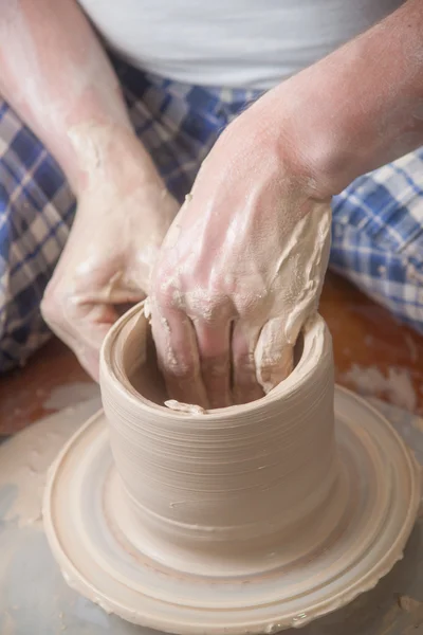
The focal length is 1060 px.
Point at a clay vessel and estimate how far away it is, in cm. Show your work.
Pixel: (223, 461)
Endpoints: (103, 400), (339, 519)
Apparent size = √((339 − 103)² + (519 − 400)²) = 264 px
Actual size ≈ 17.0 cm
Distance from the camera = focal length × actual size ÷ apparent size = 1060 × 17.0 ÷ 264 = 68.3 cm
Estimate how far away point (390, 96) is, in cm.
68.7
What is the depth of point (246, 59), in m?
0.932
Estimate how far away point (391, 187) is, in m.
0.923
